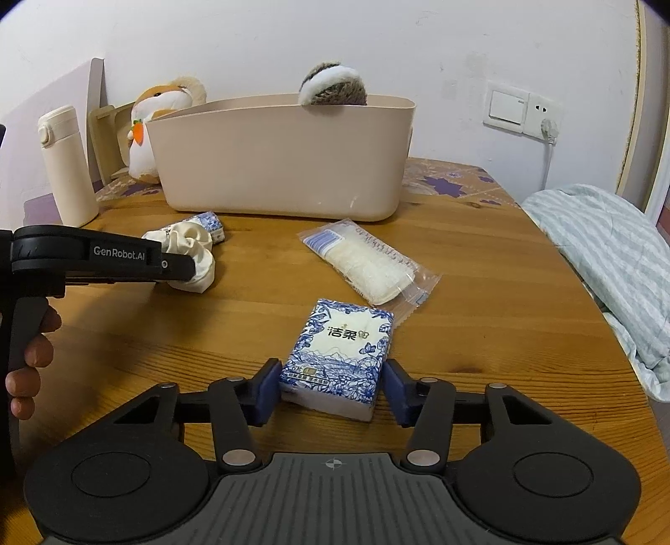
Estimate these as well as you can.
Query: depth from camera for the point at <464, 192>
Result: 40 cm.
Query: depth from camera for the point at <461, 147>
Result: 51 cm.
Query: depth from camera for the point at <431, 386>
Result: 9 cm.
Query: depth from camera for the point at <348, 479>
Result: 5 cm.
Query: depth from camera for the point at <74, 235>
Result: 10 cm.
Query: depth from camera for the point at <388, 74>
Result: 44 cm.
